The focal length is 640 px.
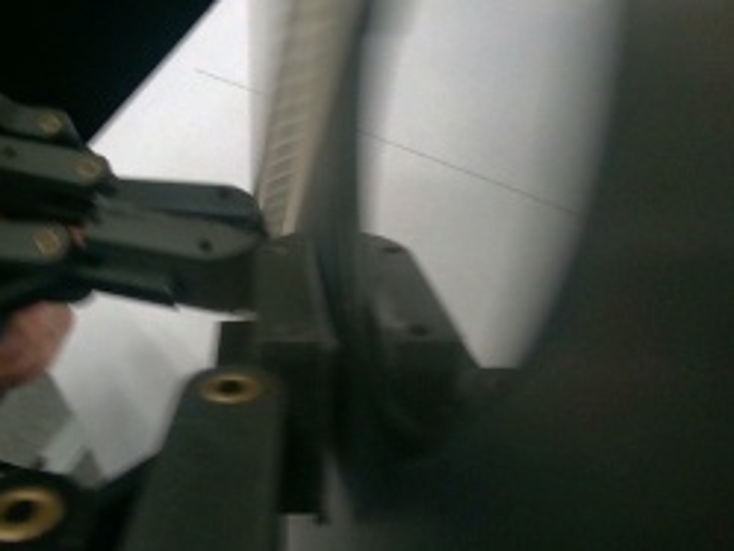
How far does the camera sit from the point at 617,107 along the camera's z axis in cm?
25.0

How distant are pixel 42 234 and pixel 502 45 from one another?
0.755 feet

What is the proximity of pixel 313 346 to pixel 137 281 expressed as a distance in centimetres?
7.8

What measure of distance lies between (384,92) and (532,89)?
7.5cm

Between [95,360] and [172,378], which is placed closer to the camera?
[172,378]

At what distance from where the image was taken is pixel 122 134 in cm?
43.6

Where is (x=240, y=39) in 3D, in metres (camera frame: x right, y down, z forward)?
(-0.085, -0.159, 0.420)

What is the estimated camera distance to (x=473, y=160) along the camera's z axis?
0.889 feet

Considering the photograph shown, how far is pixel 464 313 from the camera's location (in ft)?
0.78

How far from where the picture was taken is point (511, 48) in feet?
0.96

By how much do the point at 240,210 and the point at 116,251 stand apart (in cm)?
3.0

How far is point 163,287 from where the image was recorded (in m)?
0.13

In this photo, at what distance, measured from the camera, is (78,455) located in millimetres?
292

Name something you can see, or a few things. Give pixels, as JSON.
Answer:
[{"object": "plate", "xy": [308, 81]}]

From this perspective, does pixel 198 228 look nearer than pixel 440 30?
Yes

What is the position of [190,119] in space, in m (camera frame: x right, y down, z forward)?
(-0.114, -0.101, 0.400)

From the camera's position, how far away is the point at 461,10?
1.061ft

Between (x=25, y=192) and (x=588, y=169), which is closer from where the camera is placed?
(x=25, y=192)
